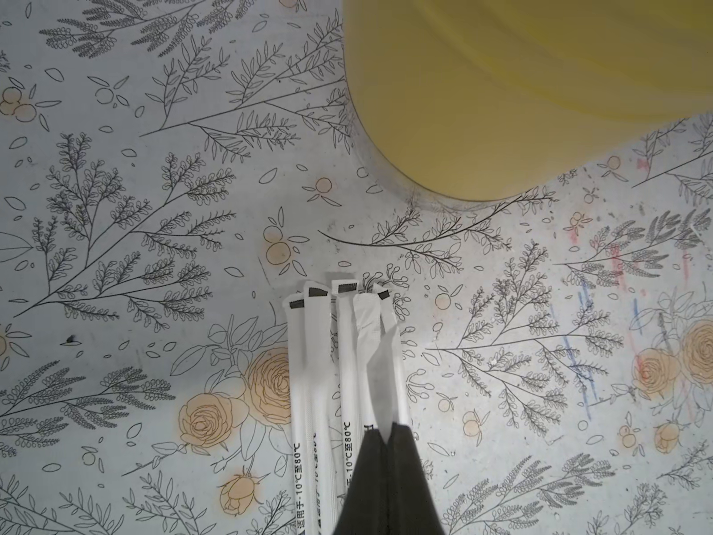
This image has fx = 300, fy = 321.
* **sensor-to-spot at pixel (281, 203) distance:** 16.7 cm
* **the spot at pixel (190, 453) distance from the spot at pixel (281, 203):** 13.0 cm
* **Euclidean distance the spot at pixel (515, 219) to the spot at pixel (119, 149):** 21.6 cm
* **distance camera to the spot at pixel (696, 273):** 17.2 cm
